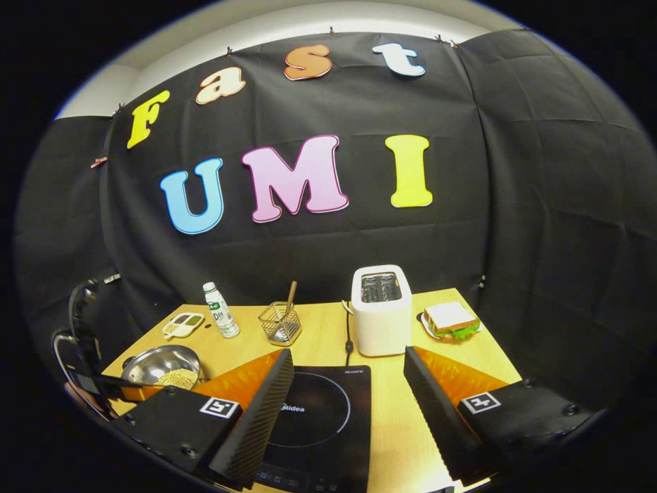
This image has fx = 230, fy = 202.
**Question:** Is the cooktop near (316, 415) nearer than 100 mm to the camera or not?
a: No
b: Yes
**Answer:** a

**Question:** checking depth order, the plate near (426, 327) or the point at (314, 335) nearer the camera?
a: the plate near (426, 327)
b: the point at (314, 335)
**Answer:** a

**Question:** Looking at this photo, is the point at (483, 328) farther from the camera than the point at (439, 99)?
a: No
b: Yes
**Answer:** a

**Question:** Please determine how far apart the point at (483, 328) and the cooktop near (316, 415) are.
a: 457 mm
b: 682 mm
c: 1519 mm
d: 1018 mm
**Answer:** a

